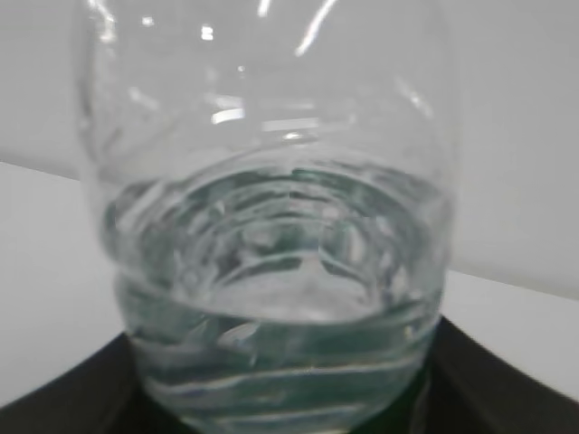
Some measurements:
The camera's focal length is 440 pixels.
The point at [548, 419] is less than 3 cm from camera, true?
no

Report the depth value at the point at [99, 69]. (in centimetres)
39.4 cm

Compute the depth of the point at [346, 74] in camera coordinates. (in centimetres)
32.8 cm

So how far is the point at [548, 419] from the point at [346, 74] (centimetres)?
29.4 cm

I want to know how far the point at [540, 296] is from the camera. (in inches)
14.2 in

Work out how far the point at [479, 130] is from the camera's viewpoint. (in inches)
13.6 in

